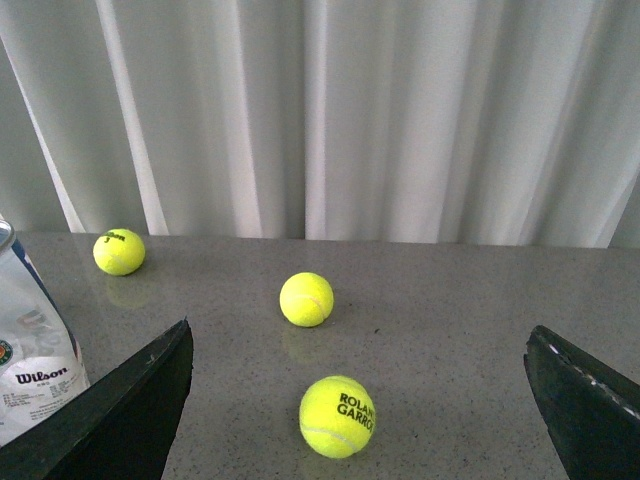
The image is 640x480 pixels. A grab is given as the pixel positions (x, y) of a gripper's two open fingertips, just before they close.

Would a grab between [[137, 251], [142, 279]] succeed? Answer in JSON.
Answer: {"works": false, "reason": "finger_hits_object"}

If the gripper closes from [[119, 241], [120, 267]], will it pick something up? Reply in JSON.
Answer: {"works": true}

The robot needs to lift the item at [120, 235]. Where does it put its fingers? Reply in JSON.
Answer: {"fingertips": [[87, 255], [149, 248]]}

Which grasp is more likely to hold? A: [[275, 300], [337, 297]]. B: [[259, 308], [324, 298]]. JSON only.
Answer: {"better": "A", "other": "finger_hits_object"}

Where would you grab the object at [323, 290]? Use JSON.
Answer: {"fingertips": [[274, 303], [338, 299]]}

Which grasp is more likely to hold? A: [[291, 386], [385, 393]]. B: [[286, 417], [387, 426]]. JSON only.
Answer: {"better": "B", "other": "slips"}

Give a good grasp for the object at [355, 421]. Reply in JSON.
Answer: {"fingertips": [[287, 414], [387, 423]]}

